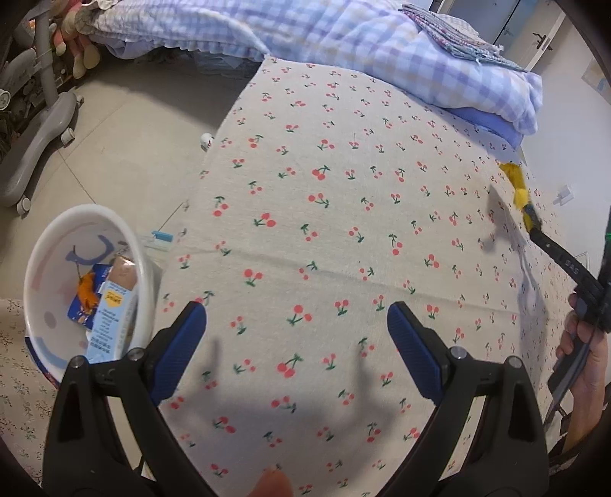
Estimate depth: the spot at (117, 251). Answer in millimetres.
It's roughly 256 mm from the lens.
is the camera less than 360 mm away from the spot at (489, 203)
Return a boolean.
true
nearer the camera? the spot at (284, 114) or the spot at (366, 307)
That's the spot at (366, 307).
how far is it the spot at (143, 80) to the spot at (284, 114)
Answer in millimetres.
Roughly 965 mm in a straight line.
